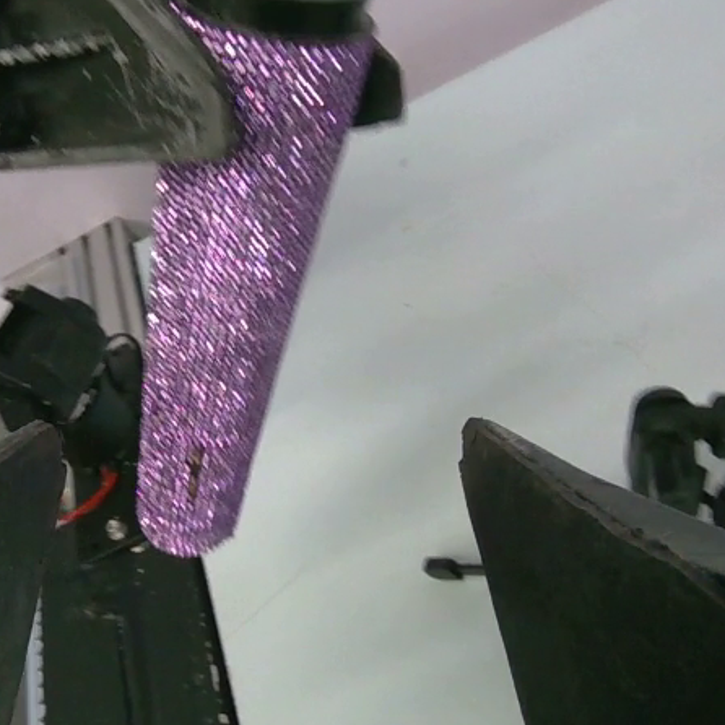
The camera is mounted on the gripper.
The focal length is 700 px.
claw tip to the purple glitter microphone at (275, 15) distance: 8.1 centimetres
